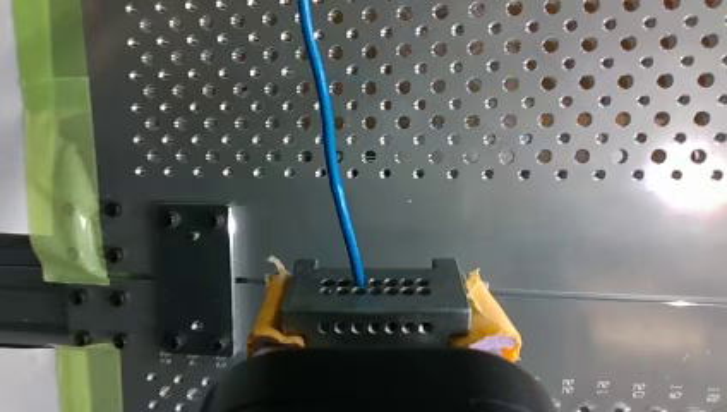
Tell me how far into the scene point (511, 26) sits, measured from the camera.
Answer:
It's roughly 28.6 centimeters from the lens.
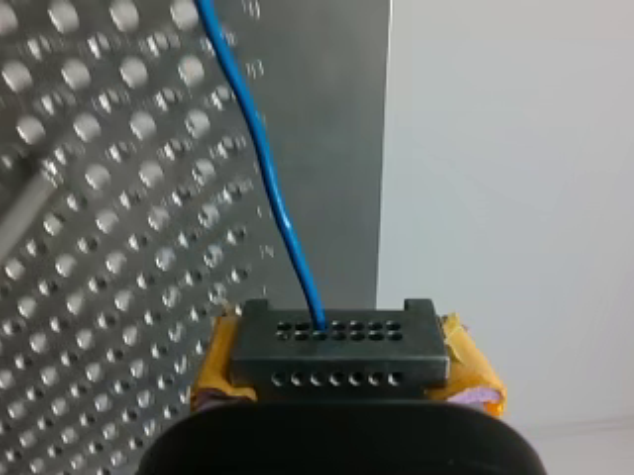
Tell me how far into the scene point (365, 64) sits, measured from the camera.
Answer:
It's roughly 22.3 centimeters from the lens.
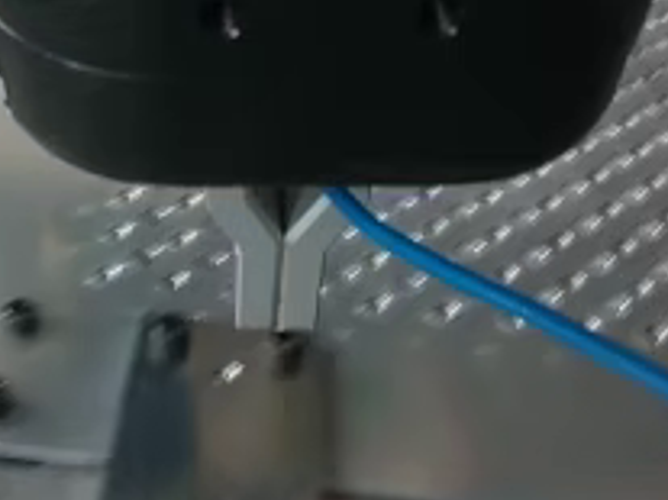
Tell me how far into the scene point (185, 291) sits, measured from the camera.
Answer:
It's roughly 28.0 centimeters from the lens.
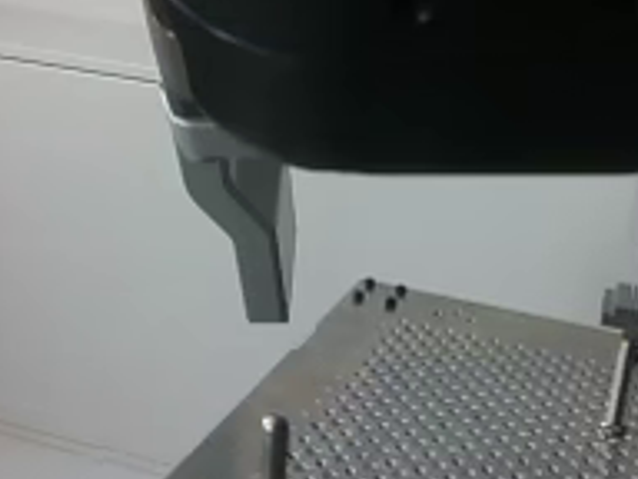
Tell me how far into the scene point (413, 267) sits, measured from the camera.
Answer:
It's roughly 141.9 centimeters from the lens.
